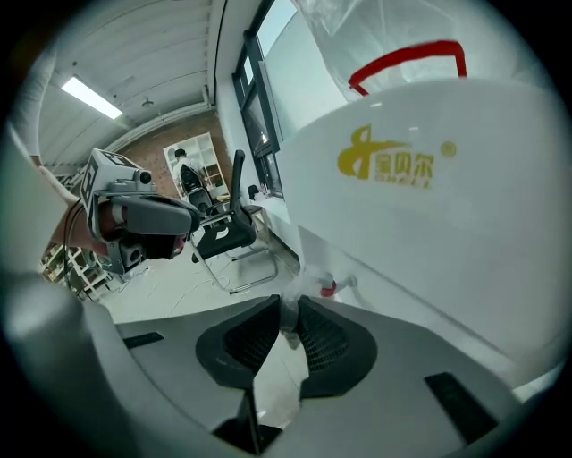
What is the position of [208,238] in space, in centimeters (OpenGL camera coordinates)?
(-65.2, -7.3, -100.9)

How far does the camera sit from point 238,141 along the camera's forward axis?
1.90 meters

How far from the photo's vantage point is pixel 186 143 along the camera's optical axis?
2.10 m

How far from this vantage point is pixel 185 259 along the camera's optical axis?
65.66 inches

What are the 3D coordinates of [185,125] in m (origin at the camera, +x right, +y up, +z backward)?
(-2.200, 2.221, -2.032)

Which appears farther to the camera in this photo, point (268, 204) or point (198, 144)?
point (198, 144)

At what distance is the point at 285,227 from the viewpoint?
1.22m

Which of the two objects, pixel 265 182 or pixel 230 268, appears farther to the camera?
pixel 265 182

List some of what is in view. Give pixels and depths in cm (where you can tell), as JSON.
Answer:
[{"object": "black chair", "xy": [223, 233], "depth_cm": 101.2}, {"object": "small red tap", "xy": [328, 291]}]

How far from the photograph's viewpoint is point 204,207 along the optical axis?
2.04 meters

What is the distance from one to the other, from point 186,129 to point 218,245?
10.048ft

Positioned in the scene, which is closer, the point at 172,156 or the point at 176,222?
the point at 176,222

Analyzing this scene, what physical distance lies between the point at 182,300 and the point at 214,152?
110.99 inches

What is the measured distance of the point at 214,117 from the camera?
223.6 cm

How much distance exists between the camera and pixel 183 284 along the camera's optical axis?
1.20 metres

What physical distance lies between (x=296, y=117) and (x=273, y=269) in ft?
4.46

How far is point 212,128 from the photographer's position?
2299mm

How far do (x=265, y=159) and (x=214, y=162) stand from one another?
1.39 m
